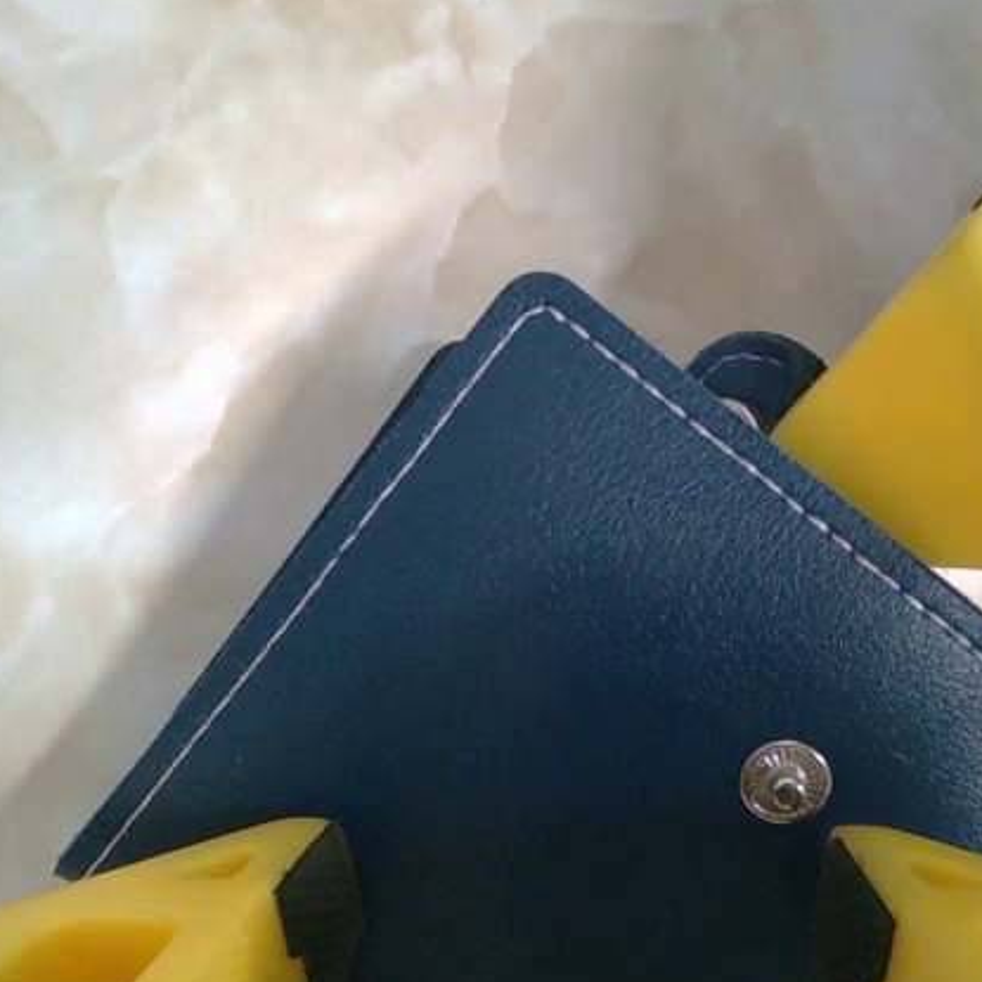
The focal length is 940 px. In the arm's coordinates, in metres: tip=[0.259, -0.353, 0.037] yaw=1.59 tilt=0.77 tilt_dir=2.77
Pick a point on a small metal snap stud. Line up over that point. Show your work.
Small metal snap stud: pixel (786, 782)
Going straight down, the gripper lands at: (581, 868)
Error right in the picture ≈ 0.017 m
Error up in the picture ≈ 0.008 m
Picture right, in the arm's axes = (cos(yaw), sin(yaw)) = (cos(1.59), sin(1.59)) = (-0.019, 1.000)
Picture up, in the arm's axes = (-sin(yaw), cos(yaw)) = (-1.000, -0.019)
Move = error right * picture right + error up * picture up = 0.017 * (-0.019, 1.000) + 0.008 * (-1.000, -0.019) = (-0.008, 0.017) m
New position = tip + move = (0.259, -0.353) + (-0.008, 0.017) = (0.251, -0.336) m
Distance to move = sqrt((-0.008)^2 + 0.017^2) = 0.019 m
Lined up to begin with (within 0.02 m)? 0.019 < 0.02, so yes
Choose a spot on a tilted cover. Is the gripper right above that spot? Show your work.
Tilted cover: pixel (614, 734)
Going straight down, the gripper lands at: (581, 868)
Error right in the picture ≈ 0.001 m
Error up in the picture ≈ 0.013 m
Picture right, in the arm's axes = (cos(yaw), sin(yaw)) = (cos(1.59), sin(1.59)) = (-0.019, 1.000)
Picture up, in the arm's axes = (-sin(yaw), cos(yaw)) = (-1.000, -0.019)
Move = error right * picture right + error up * picture up = 0.001 * (-0.019, 1.000) + 0.013 * (-1.000, -0.019) = (-0.013, 0.001) m
New position = tip + move = (0.259, -0.353) + (-0.013, 0.001) = (0.246, -0.352) m
Distance to move = sqrt((-0.013)^2 + 0.001^2) = 0.013 m
Lined up (within 0.02 m)? 0.013 < 0.02, so yes
